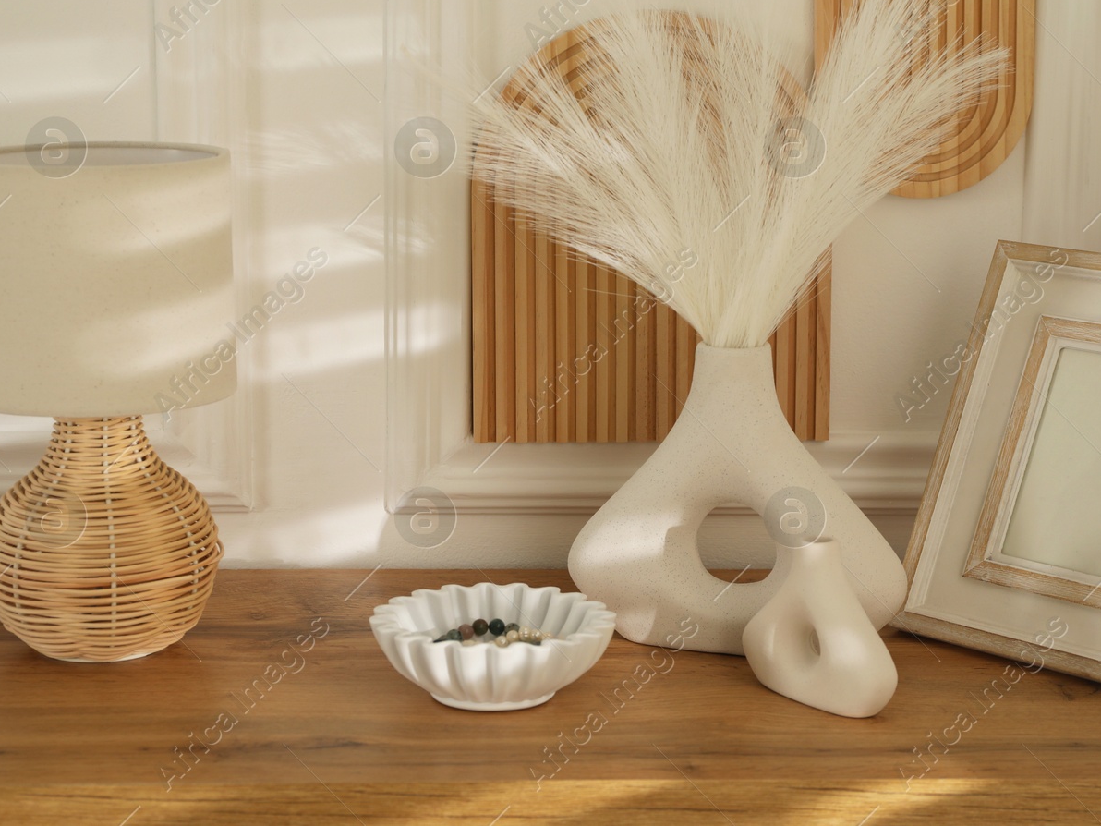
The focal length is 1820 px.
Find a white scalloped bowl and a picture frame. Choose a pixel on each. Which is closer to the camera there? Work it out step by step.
White scalloped bowl: pixel (485, 658), depth ≈ 113.7 cm
Picture frame: pixel (1097, 463), depth ≈ 125.0 cm
Compare the depths: 113.7 < 125.0
Closer to the camera: white scalloped bowl
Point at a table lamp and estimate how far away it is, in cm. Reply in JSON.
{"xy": [95, 364], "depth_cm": 115.0}
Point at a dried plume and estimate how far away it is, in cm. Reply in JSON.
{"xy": [726, 151], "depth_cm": 128.9}
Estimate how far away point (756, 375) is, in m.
1.25
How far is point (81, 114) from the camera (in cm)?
134.9
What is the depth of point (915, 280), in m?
1.40
